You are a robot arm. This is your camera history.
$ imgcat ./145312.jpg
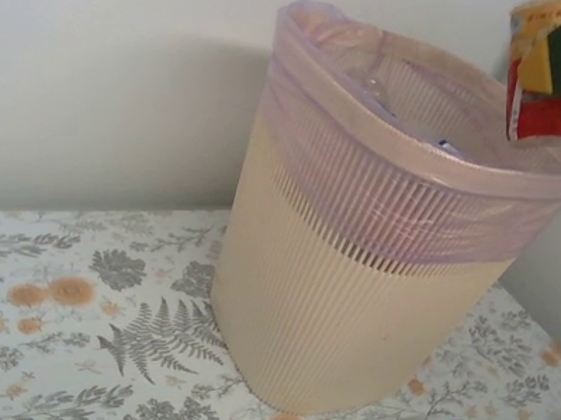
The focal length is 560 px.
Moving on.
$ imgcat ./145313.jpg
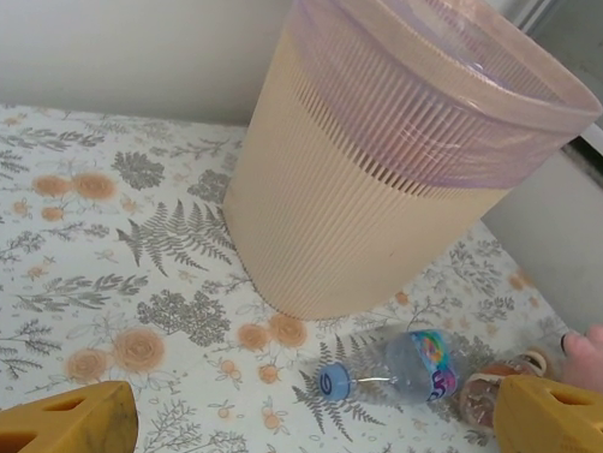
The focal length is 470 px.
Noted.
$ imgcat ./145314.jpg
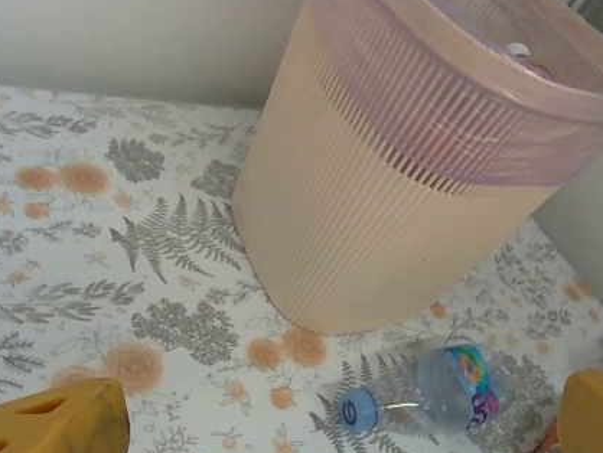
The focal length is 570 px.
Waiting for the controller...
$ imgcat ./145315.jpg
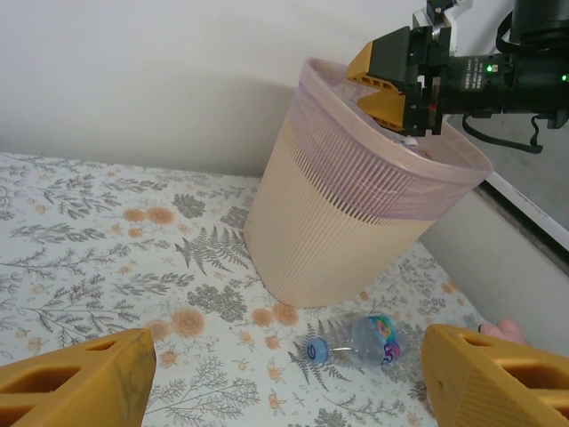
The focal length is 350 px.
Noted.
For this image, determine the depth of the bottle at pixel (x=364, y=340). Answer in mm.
501
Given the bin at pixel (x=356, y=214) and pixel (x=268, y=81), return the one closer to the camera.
bin at pixel (x=356, y=214)
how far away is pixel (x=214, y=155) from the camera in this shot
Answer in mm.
746
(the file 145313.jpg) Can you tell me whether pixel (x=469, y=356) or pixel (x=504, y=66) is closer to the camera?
pixel (x=504, y=66)
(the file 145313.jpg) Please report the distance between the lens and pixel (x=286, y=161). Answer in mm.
415
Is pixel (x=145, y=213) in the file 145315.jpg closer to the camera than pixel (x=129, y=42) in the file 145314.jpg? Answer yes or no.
Yes
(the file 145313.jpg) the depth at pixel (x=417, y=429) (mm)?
463
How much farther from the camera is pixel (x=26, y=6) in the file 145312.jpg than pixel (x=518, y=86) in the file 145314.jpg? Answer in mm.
234
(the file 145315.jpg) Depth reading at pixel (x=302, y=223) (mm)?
460
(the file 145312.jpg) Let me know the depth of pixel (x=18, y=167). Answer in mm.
642
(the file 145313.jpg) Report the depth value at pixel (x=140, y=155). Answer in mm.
559
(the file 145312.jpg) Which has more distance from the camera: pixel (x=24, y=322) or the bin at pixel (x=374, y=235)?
pixel (x=24, y=322)
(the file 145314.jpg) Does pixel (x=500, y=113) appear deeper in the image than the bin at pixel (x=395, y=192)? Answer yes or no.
No
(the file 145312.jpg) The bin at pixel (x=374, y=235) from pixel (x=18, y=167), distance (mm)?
450
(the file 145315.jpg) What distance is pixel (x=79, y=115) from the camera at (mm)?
586
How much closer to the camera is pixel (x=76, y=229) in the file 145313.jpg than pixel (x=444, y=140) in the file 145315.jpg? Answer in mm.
80
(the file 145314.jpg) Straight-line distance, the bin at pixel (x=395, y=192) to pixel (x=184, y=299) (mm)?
206
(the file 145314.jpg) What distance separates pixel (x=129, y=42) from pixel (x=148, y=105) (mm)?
76
